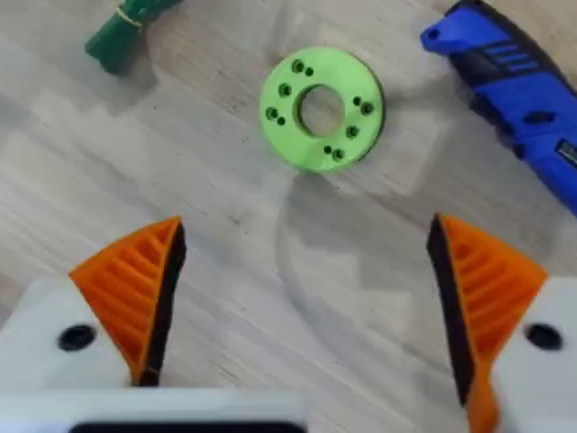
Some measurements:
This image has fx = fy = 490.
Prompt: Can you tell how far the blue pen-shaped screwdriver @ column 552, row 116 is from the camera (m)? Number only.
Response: 0.299

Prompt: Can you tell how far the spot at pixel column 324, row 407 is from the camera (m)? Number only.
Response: 0.421

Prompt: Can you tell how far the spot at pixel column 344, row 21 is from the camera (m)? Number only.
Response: 0.350

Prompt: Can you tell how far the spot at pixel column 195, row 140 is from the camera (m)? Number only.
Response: 0.394

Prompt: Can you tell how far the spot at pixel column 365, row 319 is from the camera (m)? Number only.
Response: 0.396

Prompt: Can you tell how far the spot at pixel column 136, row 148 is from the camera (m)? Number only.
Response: 0.407

